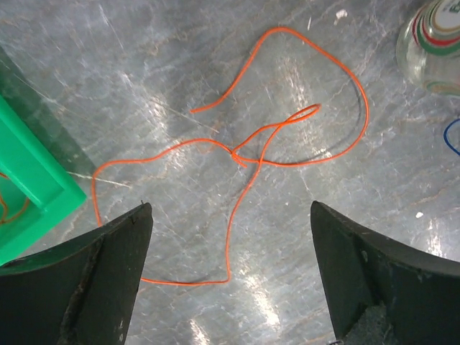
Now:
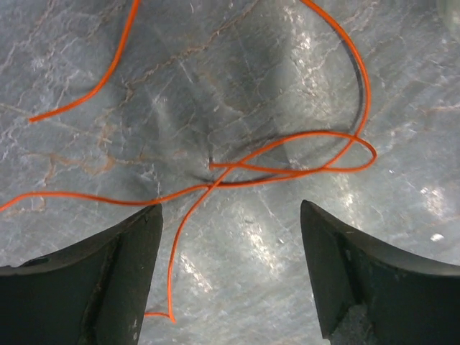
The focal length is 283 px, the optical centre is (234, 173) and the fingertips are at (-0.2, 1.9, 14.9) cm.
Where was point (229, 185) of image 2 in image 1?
[283, 165]
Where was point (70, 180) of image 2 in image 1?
[187, 156]
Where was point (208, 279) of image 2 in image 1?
[258, 243]
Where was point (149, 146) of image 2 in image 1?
[239, 136]
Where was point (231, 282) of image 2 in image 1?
[275, 247]
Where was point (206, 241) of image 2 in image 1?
[262, 208]
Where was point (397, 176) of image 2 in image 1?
[387, 164]
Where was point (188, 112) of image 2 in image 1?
[265, 116]
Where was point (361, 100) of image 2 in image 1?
[362, 113]
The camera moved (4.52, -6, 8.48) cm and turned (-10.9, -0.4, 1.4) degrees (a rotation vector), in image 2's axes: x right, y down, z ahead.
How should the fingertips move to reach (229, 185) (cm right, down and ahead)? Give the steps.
In image 1: (283, 165)
Lens distortion: small
With the camera's turn undone = (283, 165) rotated by (10.9, 0.4, -1.4) degrees = (285, 109)
Disparity in y = 109 - 185 = -76 px
Pixels from centre = 109 - 173 = -64 px
Depth = (focal length * move down - pixels from centre * move ahead) / disparity = (283 * (-6) - (-64) * 8.48) / (-76) = (-1698 - (-542.72)) / (-76) = -1155.28 / (-76) = 15.2 cm
Right of the camera = (x - centre x) * depth / focal length = (229 - 234) * 15.2 / 283 = -0.3 cm
Down from the camera = (y - centre y) * depth / focal length = (185 - 173) * 15.2 / 283 = 0.6 cm
Offset = (right, down, depth) - fingertips = (-0.3, 0.6, 15.2) - (-0.2, 1.9, 14.9) = (-0.1, -1.3, 0.3) cm
Between the fingers? maybe
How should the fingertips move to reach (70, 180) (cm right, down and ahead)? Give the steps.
In image 1: (187, 156)
Lens distortion: small
With the camera's turn undone = (187, 156) rotated by (10.9, 0.4, -1.4) degrees = (187, 102)
Disparity in x = 187 - 70 = 117 px
Pixels from centre = 187 - 234 = -47 px
Depth = (focal length * move right - pixels from centre * move ahead) / disparity = (283 * 4.52 - (-47) * 8.48) / 117 = (1279.16 - (-398.56)) / 117 = 1677.72 / 117 = 14.3 cm
Right of the camera: about -8.4 cm
Down from the camera: about 0.4 cm
Offset = (right, down, depth) - fingertips = (-8.4, 0.4, 14.3) - (-0.2, 1.9, 14.9) = (-8.2, -1.5, -0.6) cm
Between the fingers? no
